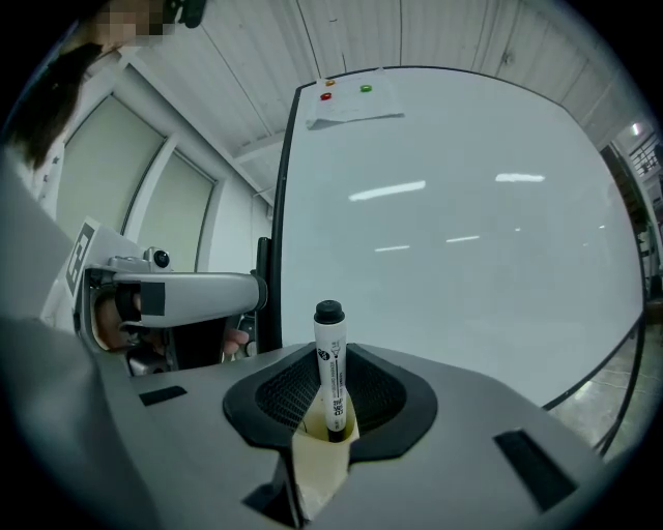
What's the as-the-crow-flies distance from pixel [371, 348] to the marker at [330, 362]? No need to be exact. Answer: As the crow flies, pixel [371, 348] to the marker at [330, 362] is 28 mm.
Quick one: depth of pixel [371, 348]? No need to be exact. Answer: The camera is separated from pixel [371, 348] by 95 mm.
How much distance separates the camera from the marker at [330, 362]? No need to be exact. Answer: The marker at [330, 362] sits 93 mm from the camera.
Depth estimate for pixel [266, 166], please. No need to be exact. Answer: From where the picture was taken, pixel [266, 166] is about 1949 mm away.
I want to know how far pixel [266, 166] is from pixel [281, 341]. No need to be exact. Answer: The 3D distance between pixel [266, 166] and pixel [281, 341] comes to 2478 mm.
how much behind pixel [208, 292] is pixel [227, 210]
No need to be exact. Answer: The difference in camera distance, pixel [227, 210] minus pixel [208, 292], is 1690 mm.
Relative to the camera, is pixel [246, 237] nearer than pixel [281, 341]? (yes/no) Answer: No.
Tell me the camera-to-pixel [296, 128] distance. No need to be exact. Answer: Relative to the camera, pixel [296, 128] sits at a depth of 284 mm.
